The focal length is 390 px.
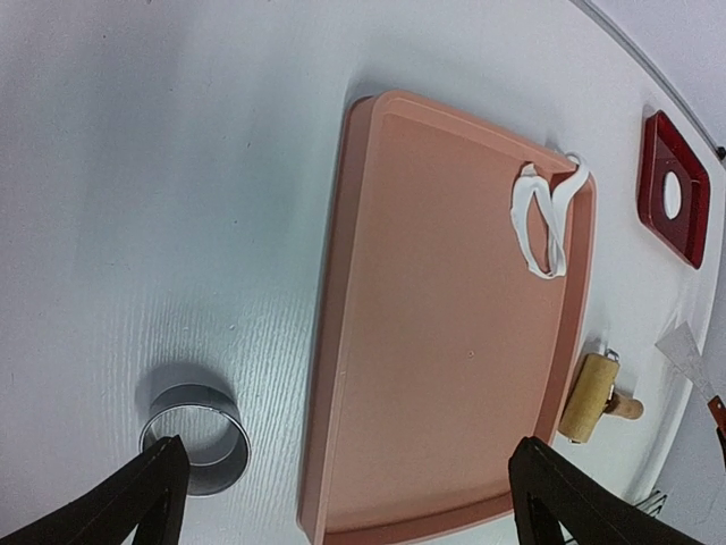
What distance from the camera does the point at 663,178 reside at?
405 mm

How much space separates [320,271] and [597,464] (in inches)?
19.31

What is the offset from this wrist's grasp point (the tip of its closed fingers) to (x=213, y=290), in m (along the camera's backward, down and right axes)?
(-0.139, -0.036, -0.088)

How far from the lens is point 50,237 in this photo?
192 mm

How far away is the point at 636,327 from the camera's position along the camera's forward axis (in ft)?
1.34

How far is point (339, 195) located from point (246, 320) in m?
0.10

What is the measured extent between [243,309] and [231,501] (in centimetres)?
15.5

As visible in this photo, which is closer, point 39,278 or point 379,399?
point 39,278

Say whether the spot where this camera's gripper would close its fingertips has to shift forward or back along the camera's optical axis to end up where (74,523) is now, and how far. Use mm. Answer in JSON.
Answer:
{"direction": "back", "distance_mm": 46}

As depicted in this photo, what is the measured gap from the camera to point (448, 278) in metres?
0.27

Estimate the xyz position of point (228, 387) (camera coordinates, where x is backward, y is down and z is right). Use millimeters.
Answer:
(-241, 82, -84)

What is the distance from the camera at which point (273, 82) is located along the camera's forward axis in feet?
0.76

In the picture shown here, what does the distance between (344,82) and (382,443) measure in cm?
26.2

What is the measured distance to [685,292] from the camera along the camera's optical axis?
46.8 centimetres

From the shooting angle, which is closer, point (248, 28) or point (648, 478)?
point (248, 28)

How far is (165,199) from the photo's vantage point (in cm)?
21.7

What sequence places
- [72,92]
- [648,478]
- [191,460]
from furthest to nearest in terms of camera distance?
[648,478], [191,460], [72,92]

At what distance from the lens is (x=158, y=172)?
0.699 ft

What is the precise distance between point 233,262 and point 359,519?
227 millimetres

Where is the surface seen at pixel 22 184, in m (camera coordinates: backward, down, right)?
(-0.181, -0.052, -0.212)

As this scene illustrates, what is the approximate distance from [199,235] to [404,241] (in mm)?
133

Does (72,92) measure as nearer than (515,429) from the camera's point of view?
Yes

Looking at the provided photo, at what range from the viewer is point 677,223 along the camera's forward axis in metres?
0.43

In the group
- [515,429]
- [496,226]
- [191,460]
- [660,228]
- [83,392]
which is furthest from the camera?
[660,228]

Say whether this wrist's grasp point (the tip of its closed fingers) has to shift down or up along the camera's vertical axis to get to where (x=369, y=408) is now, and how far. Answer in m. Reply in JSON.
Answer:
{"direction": "down", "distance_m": 0.049}

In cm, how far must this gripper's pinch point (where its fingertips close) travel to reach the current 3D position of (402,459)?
21.2

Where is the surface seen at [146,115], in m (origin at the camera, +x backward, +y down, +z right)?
(-0.206, -0.094, -0.129)
